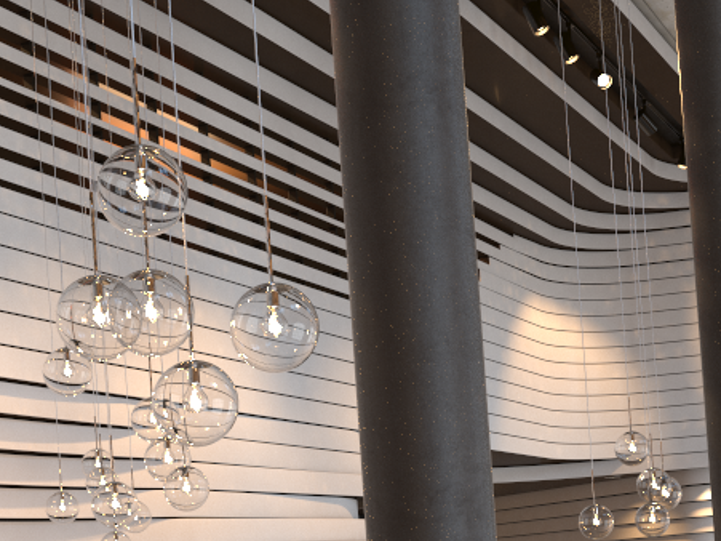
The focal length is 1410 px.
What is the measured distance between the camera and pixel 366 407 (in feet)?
13.0

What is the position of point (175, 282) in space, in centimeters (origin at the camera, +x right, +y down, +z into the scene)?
(-36, 3, 278)

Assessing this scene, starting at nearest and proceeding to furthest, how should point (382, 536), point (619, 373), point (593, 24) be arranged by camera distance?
point (382, 536) < point (593, 24) < point (619, 373)

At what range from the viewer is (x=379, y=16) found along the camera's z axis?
13.6 ft

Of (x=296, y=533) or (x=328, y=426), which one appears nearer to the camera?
(x=296, y=533)

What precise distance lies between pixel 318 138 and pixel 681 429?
636 centimetres

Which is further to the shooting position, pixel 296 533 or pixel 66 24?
pixel 296 533

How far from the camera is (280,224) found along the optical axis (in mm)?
10620

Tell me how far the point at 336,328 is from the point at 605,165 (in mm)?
4869

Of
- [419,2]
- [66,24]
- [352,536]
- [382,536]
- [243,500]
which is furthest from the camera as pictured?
[352,536]

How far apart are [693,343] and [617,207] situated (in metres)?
1.73

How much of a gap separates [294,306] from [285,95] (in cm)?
827

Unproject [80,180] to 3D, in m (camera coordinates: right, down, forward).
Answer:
(-1.65, -0.51, 8.62)

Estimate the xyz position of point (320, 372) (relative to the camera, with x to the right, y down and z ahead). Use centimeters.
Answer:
(-30, 76, 1075)

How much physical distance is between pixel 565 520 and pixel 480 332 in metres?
14.0

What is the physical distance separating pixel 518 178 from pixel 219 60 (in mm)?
4836

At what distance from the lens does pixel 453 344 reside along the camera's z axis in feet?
12.9

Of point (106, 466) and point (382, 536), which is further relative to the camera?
point (106, 466)

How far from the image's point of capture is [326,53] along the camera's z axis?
35.6 feet

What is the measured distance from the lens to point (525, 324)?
590 inches

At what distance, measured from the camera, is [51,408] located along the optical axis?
7950 mm

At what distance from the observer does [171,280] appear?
2.78 m

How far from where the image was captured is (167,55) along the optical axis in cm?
979
